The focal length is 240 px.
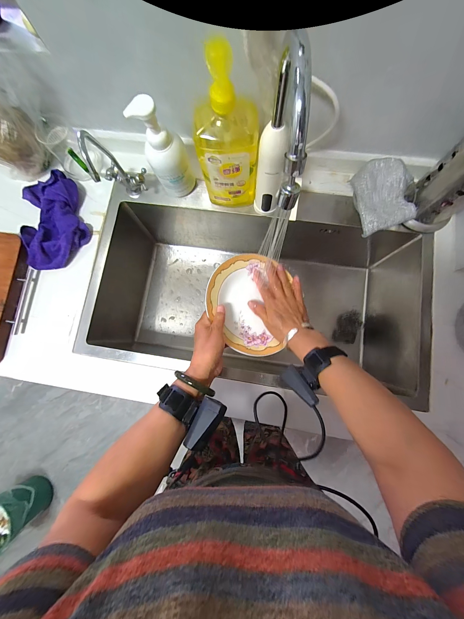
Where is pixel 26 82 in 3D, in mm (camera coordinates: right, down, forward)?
(-394, -435, 453)

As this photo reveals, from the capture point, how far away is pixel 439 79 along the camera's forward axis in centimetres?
43.1

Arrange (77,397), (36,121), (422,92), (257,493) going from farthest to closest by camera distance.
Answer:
(77,397), (36,121), (422,92), (257,493)

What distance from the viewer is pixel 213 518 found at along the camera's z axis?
0.638ft

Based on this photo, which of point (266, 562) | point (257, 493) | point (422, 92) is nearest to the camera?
point (266, 562)

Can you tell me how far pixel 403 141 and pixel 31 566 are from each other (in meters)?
0.862

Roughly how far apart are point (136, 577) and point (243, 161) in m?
0.508

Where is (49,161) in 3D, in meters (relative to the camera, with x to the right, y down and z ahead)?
(-0.449, -0.363, 0.581)

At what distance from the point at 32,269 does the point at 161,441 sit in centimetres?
50.9

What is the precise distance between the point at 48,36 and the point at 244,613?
761mm

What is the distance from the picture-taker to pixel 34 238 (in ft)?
1.729

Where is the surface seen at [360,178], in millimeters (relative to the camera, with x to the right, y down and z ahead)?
(263, -268, 486)

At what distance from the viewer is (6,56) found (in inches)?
16.10

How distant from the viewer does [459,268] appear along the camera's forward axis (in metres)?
0.499

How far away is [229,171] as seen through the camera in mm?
426

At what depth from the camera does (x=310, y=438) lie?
121.9 cm

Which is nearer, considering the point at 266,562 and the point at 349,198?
the point at 266,562

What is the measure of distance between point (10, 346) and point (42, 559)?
495 mm

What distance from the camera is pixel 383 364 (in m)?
0.658

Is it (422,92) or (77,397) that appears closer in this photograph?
(422,92)

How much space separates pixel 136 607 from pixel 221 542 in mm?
61

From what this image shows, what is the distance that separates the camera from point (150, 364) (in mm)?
542
